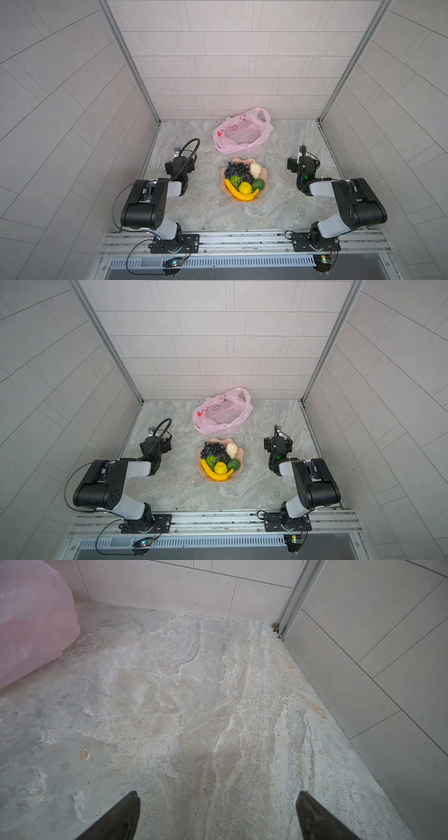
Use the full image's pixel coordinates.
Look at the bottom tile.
Measure the sideways offset of the bag at pixel x=32, y=620 from the jaws. Reply in plain English. In the left-right direction, the bag at pixel x=32, y=620 is displaced from the claw by 20.7 centimetres to the left.
How far ahead of your fingertips is the bag at pixel x=32, y=620, counting only the way the gripper faces? Reply in plain English. The fingertips would come level with the bag at pixel x=32, y=620 after a forward move of 14.4 centimetres.
Looking at this wrist-camera photo, should the end effector go up or down to be pointed right at the bag at pixel x=32, y=620? Reply in plain English. The gripper, to aim squarely at the bag at pixel x=32, y=620, must move in the image up.
